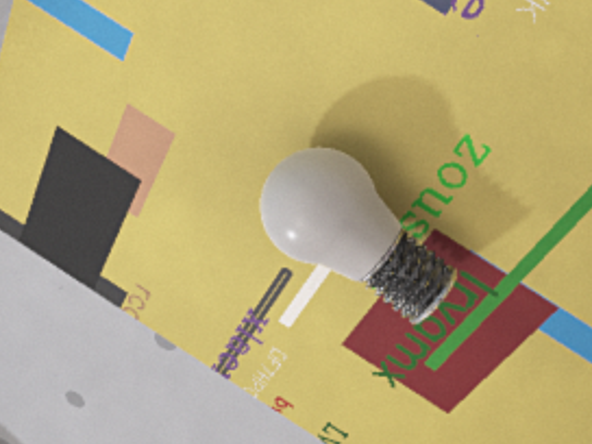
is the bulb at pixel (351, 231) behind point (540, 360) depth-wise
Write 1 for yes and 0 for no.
0
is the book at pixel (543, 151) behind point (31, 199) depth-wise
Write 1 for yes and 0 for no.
0
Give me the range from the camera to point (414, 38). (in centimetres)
14.7 centimetres
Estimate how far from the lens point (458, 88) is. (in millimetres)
149 millimetres
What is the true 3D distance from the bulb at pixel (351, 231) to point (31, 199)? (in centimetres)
9.1 centimetres
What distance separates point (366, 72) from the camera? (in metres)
0.153 metres
